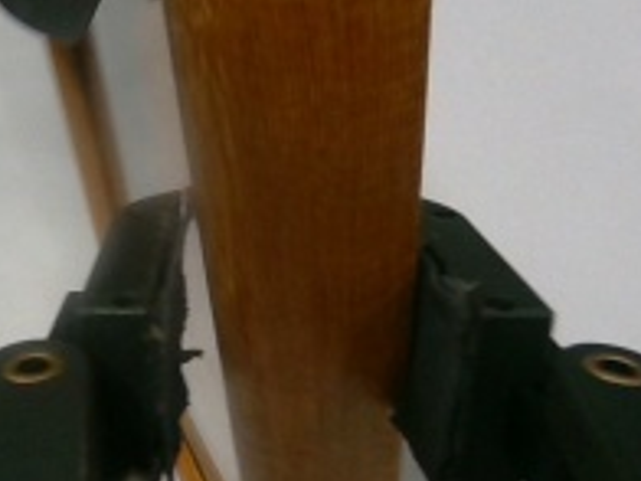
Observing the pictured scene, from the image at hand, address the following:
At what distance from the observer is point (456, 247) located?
0.302 feet

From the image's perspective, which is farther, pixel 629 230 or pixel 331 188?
pixel 629 230

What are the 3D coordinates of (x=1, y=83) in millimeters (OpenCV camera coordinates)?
(-146, -72, 308)

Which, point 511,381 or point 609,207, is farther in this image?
point 609,207

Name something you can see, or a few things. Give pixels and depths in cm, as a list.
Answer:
- bar [312, 158]: 7.6 cm

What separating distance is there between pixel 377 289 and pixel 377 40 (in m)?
0.029

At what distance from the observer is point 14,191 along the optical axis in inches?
10.63

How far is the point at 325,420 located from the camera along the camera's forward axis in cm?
9.3

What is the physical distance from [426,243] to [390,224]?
0.012 metres

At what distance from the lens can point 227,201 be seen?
0.079 m

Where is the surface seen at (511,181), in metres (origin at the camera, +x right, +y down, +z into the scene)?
(0.077, -0.024, 0.306)

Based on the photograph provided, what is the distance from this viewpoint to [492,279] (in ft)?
0.277

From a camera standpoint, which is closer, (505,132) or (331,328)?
(331,328)

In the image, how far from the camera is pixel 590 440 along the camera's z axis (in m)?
0.066

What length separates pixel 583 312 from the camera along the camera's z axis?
269 millimetres

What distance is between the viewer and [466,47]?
0.361 metres

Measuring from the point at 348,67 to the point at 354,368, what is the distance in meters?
0.038

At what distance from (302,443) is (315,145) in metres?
0.041
